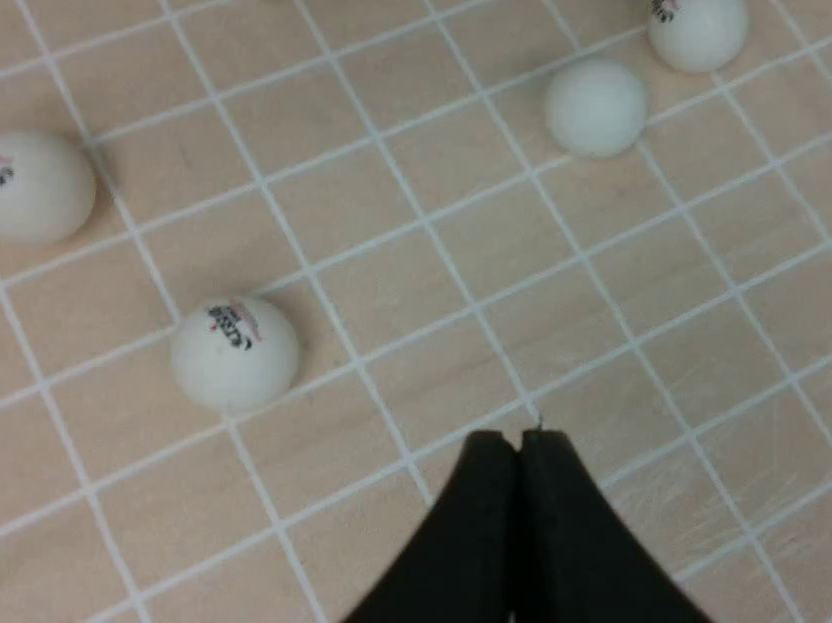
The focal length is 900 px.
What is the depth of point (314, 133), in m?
0.35
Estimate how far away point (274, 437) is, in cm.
30.6
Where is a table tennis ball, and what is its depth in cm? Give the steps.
Location: (699, 24)
Edges: (651, 18), (746, 29)
Apparent size = sqrt((746 - 651)^2 + (29 - 18)^2) = 96 px
True size: about 3.7 cm
Distance from the camera = focal length * true size / apparent size = 900 * 3.7 / 96 = 34.7 cm
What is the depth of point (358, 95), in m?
0.35
